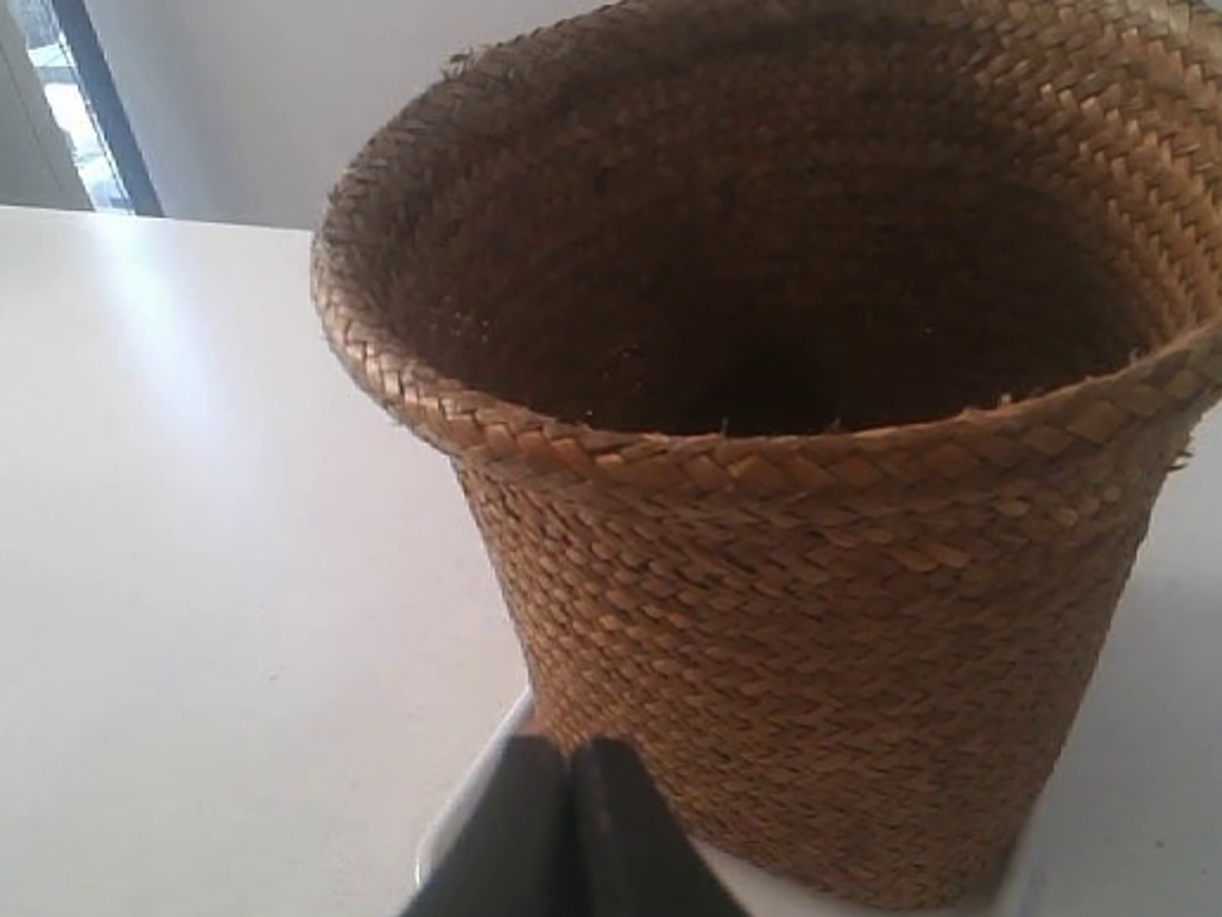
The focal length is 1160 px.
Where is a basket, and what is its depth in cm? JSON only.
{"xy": [815, 453], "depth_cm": 21.5}
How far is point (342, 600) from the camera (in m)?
0.544
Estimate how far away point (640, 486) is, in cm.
22.4
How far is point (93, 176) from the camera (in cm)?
145.6
